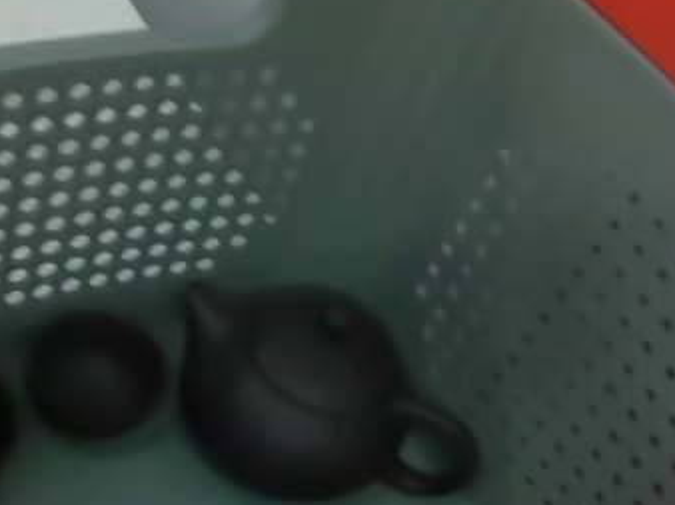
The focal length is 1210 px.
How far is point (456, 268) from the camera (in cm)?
41.0
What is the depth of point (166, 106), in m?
0.36
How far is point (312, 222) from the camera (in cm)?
42.5
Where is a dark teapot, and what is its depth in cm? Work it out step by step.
Position in the image: (298, 408)
Opposite edges: (329, 498), (332, 290)
Size in pixels = sqrt((332 - 329)**2 + (498 - 290)**2) = 208 px
Real size ~ 7.1 cm
Distance = focal length * real size / size in pixels = 1210 * 7.1 / 208 = 41.3 cm
